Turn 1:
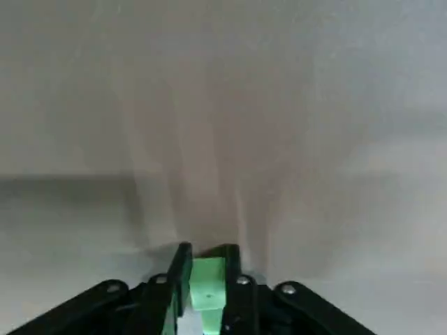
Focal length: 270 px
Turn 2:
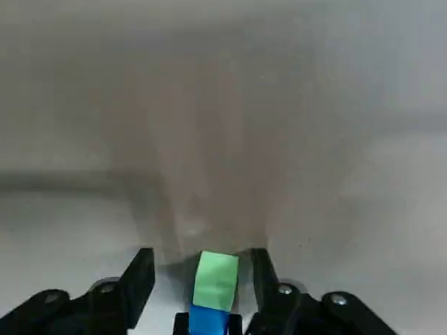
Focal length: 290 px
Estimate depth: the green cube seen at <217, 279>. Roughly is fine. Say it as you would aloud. Fourteen centimetres
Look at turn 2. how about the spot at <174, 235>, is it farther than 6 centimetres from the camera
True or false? True
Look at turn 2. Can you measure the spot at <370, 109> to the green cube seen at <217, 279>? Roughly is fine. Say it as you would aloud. Eleven centimetres
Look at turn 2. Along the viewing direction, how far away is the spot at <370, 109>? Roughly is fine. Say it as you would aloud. Twelve centimetres
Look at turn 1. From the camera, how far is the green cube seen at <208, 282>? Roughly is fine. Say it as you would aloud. Fourteen centimetres
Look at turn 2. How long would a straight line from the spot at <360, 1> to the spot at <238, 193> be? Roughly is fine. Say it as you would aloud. Nine centimetres
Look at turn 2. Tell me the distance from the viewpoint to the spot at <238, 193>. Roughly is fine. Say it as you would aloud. Fourteen centimetres
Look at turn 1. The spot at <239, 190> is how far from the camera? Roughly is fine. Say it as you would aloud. Fourteen centimetres
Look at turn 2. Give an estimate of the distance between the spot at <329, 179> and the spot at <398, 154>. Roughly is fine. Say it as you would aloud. Three centimetres
